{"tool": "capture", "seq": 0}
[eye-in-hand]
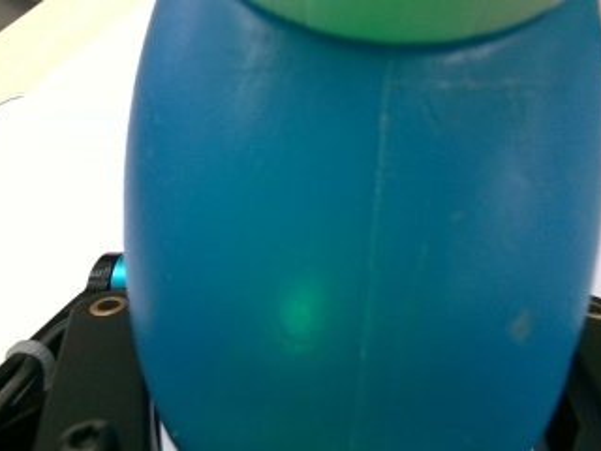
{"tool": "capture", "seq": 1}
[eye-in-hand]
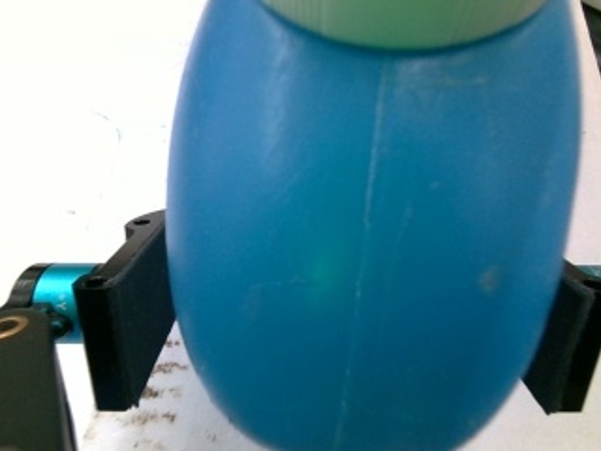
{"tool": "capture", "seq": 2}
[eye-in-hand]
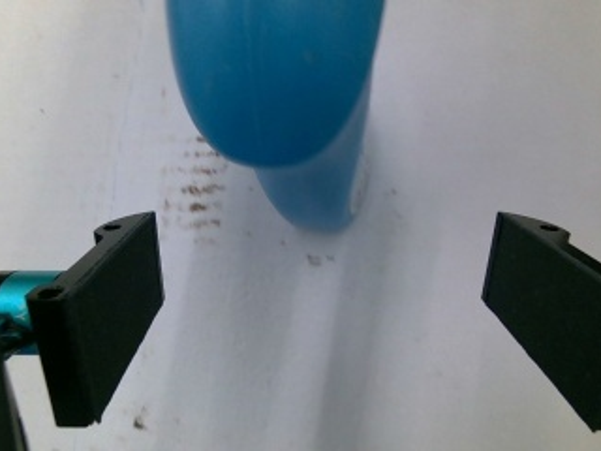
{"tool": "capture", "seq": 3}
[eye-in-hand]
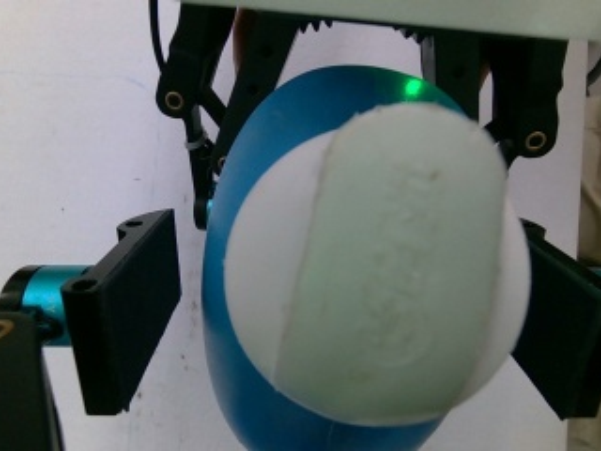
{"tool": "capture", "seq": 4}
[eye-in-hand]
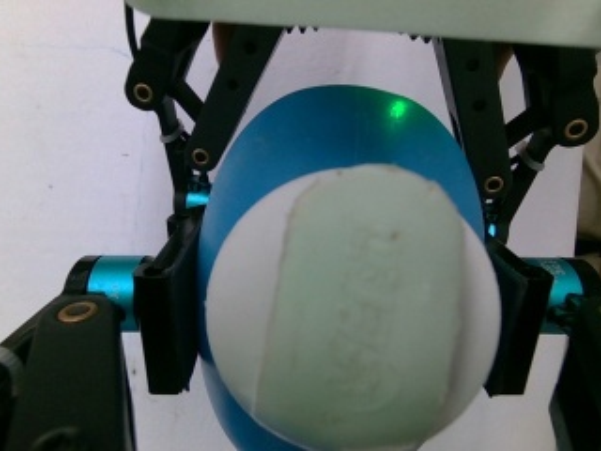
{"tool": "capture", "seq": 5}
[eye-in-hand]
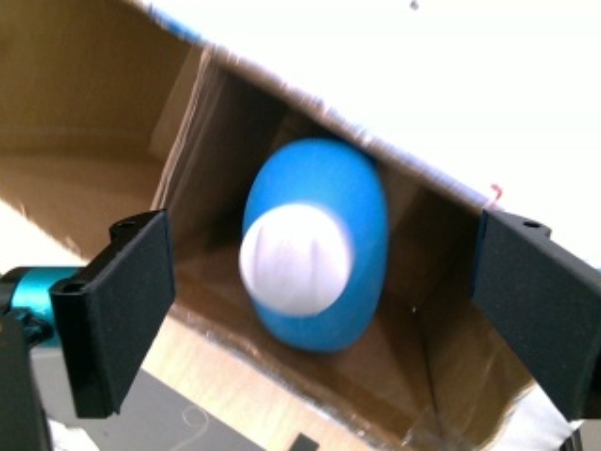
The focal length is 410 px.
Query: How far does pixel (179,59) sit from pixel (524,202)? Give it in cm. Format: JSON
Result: {"estimate_cm": 27.0}
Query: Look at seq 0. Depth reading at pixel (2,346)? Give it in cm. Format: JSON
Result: {"estimate_cm": 18.6}
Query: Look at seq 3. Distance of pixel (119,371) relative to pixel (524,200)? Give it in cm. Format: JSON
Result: {"estimate_cm": 28.9}
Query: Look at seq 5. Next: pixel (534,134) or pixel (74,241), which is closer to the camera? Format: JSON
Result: {"estimate": "pixel (74,241)"}
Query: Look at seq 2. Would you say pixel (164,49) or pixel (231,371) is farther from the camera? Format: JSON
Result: {"estimate": "pixel (164,49)"}
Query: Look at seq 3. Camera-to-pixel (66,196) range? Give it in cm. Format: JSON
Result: {"estimate_cm": 29.6}
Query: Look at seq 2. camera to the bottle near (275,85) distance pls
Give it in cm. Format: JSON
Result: {"estimate_cm": 8.6}
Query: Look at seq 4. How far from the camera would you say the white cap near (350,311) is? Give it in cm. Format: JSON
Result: {"estimate_cm": 5.9}
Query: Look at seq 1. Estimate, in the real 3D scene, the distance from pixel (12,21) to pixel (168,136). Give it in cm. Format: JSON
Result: {"estimate_cm": 18.7}
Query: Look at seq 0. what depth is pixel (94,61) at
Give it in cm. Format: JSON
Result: {"estimate_cm": 26.5}
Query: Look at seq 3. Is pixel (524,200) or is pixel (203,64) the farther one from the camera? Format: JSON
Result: {"estimate": "pixel (524,200)"}
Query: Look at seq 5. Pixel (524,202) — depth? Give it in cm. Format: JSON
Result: {"estimate_cm": 27.9}
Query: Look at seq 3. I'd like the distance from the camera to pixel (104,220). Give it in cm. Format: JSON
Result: {"estimate_cm": 29.4}
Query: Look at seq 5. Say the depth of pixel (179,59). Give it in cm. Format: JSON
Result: {"estimate_cm": 30.8}
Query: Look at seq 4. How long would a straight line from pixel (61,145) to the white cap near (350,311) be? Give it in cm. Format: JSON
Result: {"estimate_cm": 30.0}
